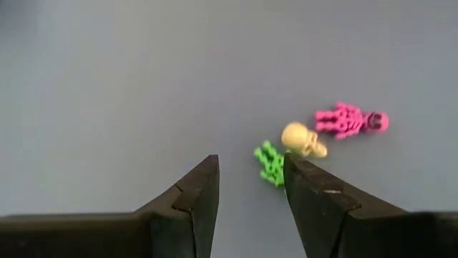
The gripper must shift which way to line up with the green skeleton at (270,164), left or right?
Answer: Right
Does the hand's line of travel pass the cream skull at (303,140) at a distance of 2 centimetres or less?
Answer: Nope
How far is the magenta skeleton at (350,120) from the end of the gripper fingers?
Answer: Approximately 6.3 centimetres
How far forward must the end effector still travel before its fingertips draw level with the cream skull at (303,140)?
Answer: Approximately 1.6 centimetres
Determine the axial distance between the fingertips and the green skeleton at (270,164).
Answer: Approximately 2.1 centimetres
